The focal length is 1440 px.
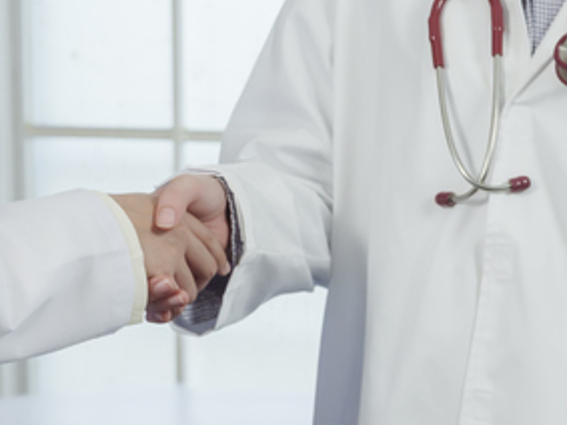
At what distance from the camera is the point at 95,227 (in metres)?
1.09

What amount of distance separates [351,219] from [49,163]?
6.06 feet

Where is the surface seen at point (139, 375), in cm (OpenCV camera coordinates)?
(-29, 33, 294)

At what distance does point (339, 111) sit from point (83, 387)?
1.87 m

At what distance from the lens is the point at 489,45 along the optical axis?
1.21 meters

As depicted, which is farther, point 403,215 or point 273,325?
point 273,325

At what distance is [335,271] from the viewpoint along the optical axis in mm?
1299

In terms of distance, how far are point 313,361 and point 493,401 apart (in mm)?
1562

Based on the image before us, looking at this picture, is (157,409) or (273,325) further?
(273,325)

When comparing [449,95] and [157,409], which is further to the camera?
[157,409]

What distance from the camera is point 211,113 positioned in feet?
9.20

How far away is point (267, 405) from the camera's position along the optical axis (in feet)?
7.37

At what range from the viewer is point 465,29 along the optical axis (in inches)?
47.8

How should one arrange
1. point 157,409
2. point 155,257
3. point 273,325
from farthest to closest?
point 273,325
point 157,409
point 155,257

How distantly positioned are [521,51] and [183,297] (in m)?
0.34

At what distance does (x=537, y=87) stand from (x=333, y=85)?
8.0 inches

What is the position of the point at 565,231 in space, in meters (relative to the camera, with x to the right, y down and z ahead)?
(0.22, 0.01, 1.16)

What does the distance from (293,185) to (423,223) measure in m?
0.15

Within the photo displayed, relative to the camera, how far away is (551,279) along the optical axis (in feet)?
3.77

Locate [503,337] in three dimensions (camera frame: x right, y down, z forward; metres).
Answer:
(0.17, 0.10, 1.16)

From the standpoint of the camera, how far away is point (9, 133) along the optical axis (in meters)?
3.03

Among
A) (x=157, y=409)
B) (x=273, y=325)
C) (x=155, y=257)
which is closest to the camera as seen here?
(x=155, y=257)

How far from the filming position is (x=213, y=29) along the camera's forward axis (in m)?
2.79
